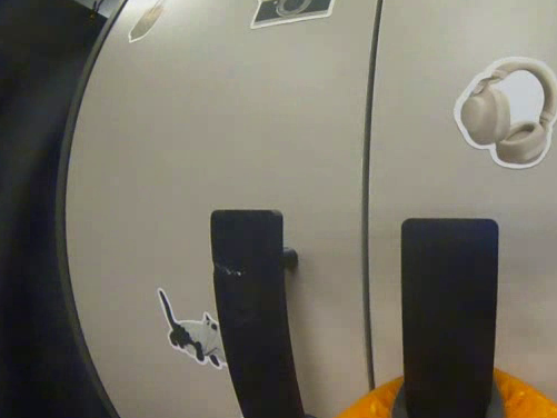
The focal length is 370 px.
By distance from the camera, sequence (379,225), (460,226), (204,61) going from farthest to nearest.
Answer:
1. (204,61)
2. (379,225)
3. (460,226)

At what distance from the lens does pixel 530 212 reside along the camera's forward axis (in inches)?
4.38

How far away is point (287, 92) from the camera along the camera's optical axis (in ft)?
0.56

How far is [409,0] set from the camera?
14.2 cm

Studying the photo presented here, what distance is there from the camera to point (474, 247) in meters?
0.09

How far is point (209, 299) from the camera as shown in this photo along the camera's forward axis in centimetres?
18.9

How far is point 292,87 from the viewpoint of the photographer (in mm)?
168

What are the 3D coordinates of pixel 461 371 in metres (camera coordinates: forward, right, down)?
(0.092, 0.054, 0.061)

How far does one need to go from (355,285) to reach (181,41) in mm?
209

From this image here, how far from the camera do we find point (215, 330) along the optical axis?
0.19 metres

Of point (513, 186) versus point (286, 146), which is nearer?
point (513, 186)

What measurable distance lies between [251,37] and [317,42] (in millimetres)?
46

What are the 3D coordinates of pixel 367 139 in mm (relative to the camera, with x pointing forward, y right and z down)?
(147, 37, -34)

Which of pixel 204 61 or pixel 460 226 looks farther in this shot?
pixel 204 61

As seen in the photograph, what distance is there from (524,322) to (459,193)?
6.8cm

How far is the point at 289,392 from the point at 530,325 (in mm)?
103

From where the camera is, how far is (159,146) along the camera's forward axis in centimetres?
21.3

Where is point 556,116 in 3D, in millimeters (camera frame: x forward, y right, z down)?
(106, 107, -46)

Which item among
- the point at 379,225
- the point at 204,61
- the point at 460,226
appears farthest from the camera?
the point at 204,61

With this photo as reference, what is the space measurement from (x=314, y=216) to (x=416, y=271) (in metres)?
0.07

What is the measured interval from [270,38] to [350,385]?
0.670 ft

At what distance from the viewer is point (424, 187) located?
134mm

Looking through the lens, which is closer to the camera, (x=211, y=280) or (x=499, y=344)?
(x=499, y=344)
